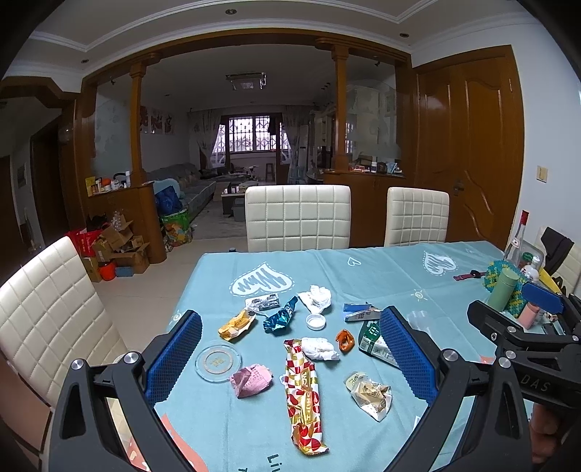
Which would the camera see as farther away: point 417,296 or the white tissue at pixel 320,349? Point 417,296
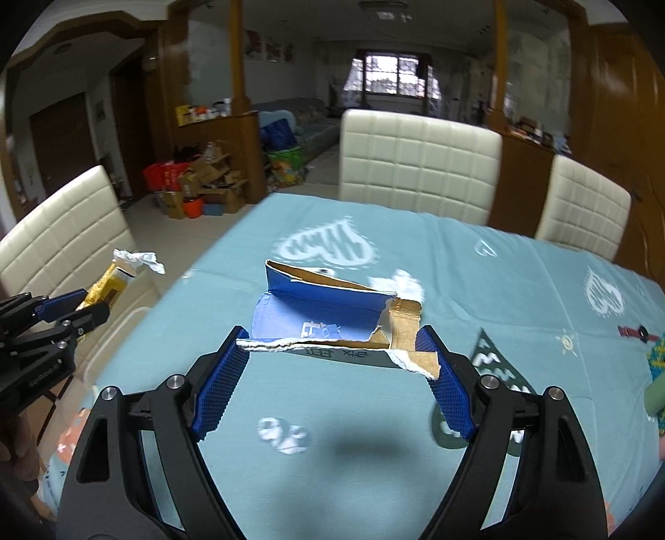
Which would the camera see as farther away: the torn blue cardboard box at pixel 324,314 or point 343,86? Point 343,86
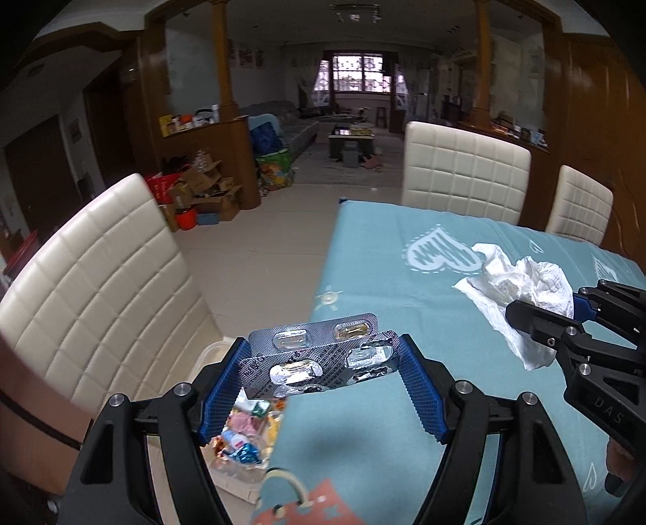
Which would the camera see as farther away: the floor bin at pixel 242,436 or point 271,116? Point 271,116
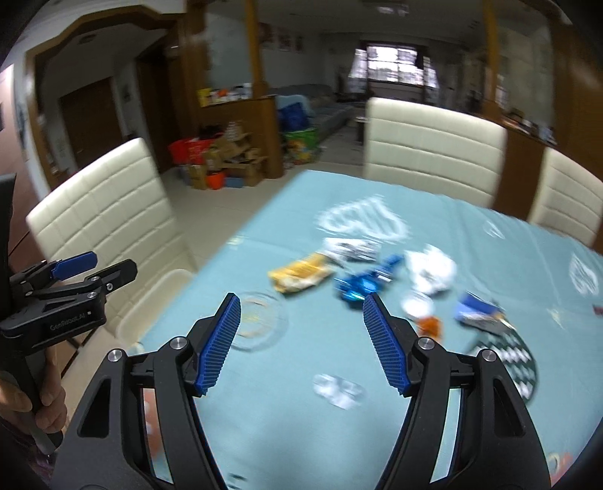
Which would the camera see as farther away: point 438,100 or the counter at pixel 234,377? Point 438,100
